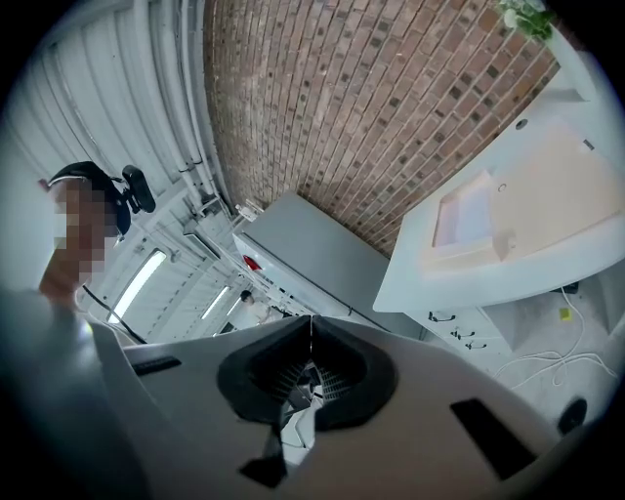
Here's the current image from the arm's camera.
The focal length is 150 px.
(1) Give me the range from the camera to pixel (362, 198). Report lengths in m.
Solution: 0.88 metres
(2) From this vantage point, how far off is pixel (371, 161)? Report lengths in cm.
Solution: 67 centimetres
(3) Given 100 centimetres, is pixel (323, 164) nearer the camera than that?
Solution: yes
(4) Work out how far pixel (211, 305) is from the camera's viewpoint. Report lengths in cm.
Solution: 372 centimetres
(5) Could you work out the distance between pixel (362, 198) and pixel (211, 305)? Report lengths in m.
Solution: 4.82 metres
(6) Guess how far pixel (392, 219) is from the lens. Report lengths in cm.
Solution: 87 centimetres
